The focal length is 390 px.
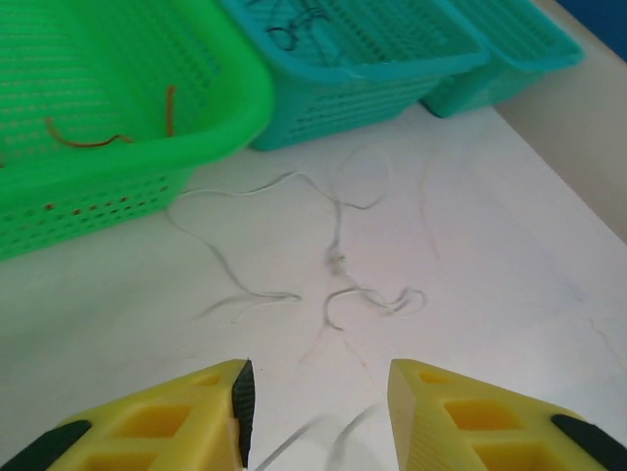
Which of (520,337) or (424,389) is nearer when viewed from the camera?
(424,389)

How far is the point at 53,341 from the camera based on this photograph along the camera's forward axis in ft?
0.609

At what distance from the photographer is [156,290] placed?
0.719 ft

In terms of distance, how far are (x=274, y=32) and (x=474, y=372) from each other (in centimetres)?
38.0

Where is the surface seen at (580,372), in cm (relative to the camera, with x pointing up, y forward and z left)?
(-11.7, 32.6, -22.8)

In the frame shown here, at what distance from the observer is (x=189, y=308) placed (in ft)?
0.726

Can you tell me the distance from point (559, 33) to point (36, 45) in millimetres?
603

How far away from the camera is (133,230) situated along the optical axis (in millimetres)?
233

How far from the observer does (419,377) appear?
0.079m

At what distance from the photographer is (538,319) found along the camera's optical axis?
1.117 ft

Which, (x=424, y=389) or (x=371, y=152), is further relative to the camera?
(x=371, y=152)

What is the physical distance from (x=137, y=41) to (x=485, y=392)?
0.957 ft

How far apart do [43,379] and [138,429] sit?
0.486 feet

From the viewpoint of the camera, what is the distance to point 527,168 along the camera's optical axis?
1.621ft

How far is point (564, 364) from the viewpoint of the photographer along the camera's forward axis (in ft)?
1.060

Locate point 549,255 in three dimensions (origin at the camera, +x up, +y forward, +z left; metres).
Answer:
(-0.022, 0.404, -0.248)

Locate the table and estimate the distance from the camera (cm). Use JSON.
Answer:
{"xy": [528, 245], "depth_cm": 39.8}

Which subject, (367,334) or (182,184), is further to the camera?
(367,334)
